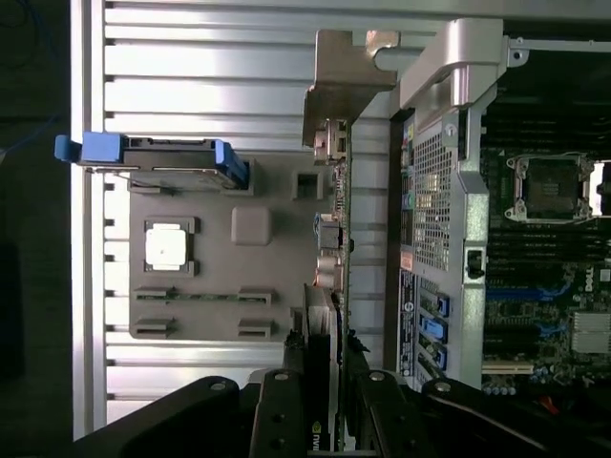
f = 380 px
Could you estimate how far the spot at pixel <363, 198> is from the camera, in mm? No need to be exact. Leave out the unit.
422
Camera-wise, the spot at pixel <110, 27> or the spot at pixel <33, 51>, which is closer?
spot at pixel <110, 27>
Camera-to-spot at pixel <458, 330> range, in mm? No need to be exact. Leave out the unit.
264
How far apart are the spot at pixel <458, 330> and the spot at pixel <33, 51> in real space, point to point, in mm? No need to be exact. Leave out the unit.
1674
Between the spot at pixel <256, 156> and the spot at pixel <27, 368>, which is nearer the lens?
spot at pixel <256, 156>
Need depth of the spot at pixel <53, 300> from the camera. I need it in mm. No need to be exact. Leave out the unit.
1337
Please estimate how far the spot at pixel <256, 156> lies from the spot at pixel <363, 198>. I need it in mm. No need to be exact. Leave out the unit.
127
